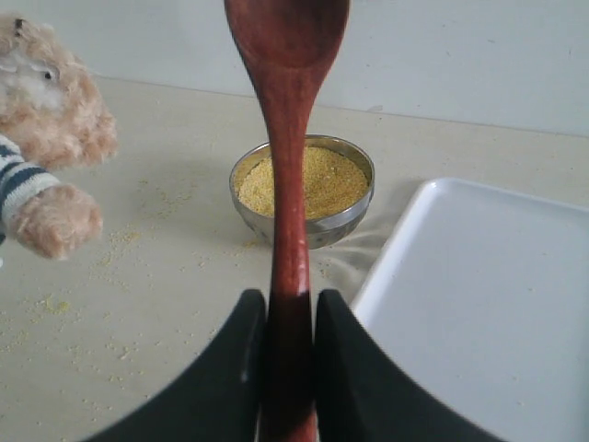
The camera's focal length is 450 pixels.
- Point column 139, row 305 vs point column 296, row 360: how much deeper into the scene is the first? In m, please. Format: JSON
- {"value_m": 0.309}
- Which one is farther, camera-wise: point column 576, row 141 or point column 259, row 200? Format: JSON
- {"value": "point column 576, row 141"}
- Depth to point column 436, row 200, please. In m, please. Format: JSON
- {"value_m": 0.480}
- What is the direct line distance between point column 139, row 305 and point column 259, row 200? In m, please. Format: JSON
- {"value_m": 0.145}
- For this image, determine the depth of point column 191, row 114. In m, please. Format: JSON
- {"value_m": 0.689}
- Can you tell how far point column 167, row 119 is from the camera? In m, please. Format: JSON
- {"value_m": 0.683}
